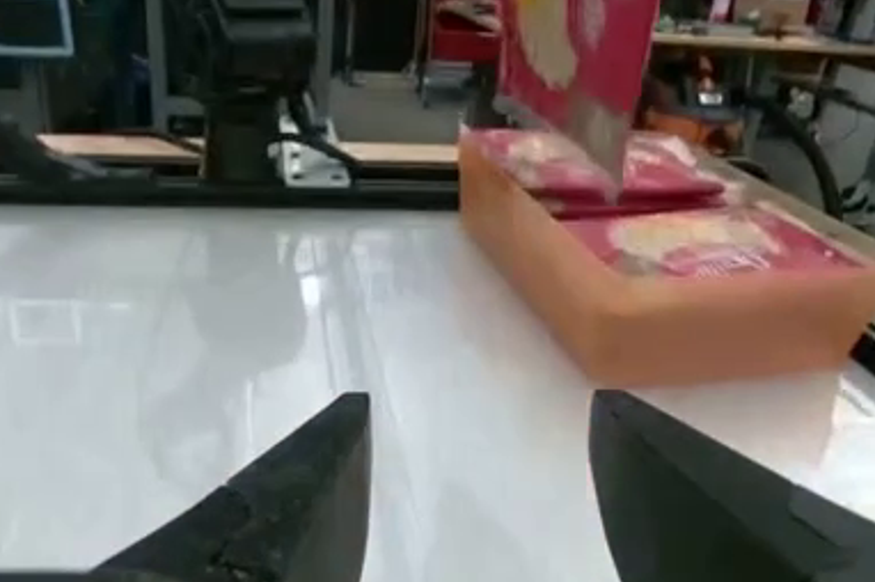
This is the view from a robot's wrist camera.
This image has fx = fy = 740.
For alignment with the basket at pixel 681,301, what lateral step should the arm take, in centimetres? right: 12.3 centimetres
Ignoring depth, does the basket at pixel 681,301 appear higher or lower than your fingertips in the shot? higher
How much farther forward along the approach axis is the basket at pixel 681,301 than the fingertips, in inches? 9.5 inches
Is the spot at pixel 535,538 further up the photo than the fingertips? no
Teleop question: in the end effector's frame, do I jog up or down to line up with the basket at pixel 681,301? down
